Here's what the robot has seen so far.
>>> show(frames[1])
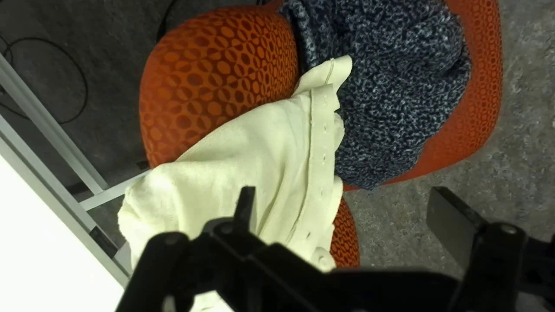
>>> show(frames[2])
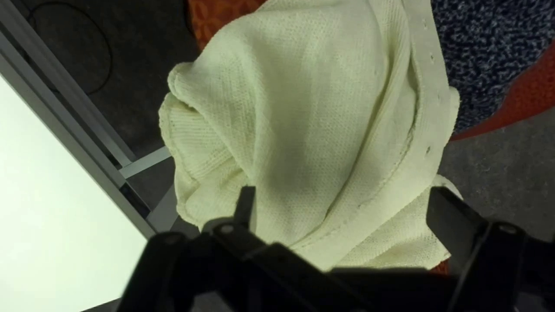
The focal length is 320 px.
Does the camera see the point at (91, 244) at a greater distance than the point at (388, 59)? Yep.
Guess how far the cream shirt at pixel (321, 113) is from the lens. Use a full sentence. In camera coordinates, the cream shirt at pixel (321, 113) has a depth of 18.5 cm.
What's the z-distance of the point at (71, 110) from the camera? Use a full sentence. Relative to the camera, the point at (71, 110) sits at a depth of 119.0 cm.
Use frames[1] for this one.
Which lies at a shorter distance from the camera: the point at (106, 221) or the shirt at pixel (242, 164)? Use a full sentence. Between the shirt at pixel (242, 164) and the point at (106, 221), the nearer to the camera turns out to be the shirt at pixel (242, 164).
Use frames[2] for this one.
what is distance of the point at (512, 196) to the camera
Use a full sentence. The point at (512, 196) has a depth from the camera of 125.3 cm.
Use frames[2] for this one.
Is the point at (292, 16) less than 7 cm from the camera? Nope.
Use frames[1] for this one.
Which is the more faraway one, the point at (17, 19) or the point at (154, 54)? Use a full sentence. Seen from the camera, of the point at (17, 19) and the point at (154, 54) the further one is the point at (17, 19).
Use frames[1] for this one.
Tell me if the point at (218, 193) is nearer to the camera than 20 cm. Nope.
